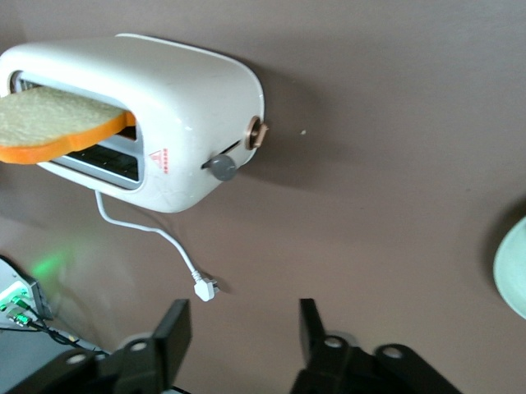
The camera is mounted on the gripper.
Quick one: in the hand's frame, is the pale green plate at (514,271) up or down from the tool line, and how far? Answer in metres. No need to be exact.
down: 0.05

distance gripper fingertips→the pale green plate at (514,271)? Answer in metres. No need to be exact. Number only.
0.35

